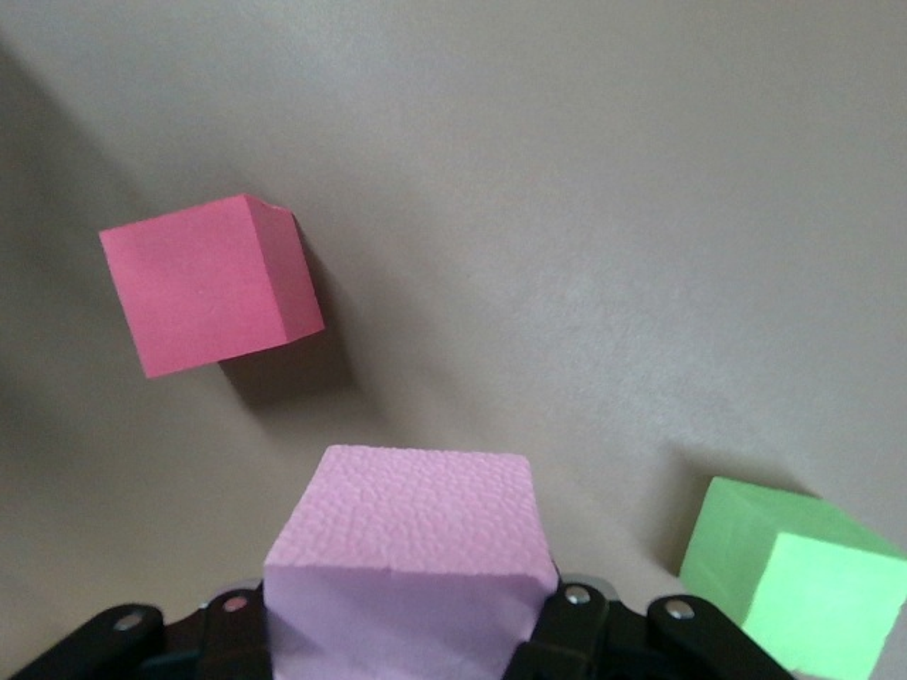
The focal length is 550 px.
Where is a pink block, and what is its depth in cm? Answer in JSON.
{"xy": [213, 282], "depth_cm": 20.9}
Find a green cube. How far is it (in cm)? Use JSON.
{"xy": [814, 587], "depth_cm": 22.3}
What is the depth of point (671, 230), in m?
0.262
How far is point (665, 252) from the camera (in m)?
0.263
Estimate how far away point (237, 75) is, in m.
0.254
